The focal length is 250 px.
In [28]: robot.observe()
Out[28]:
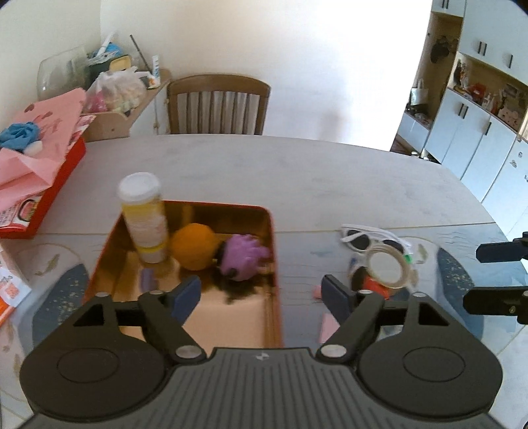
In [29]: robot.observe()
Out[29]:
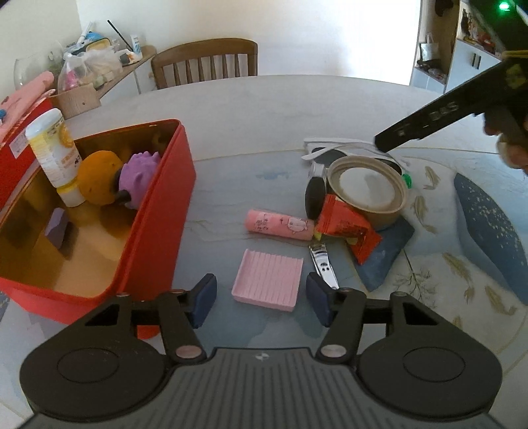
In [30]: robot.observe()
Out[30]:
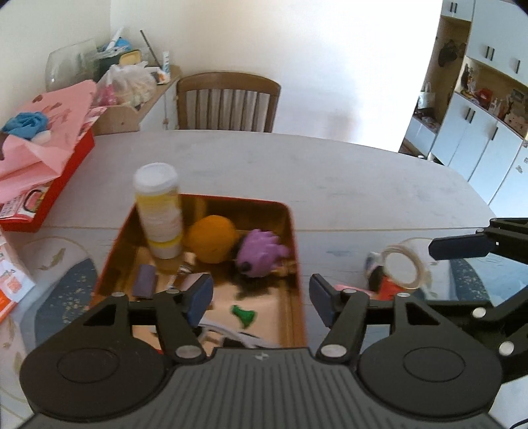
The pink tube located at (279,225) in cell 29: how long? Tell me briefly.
5.3 cm or so.
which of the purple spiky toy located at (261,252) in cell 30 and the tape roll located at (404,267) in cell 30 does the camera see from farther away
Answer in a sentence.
The farther one is the tape roll.
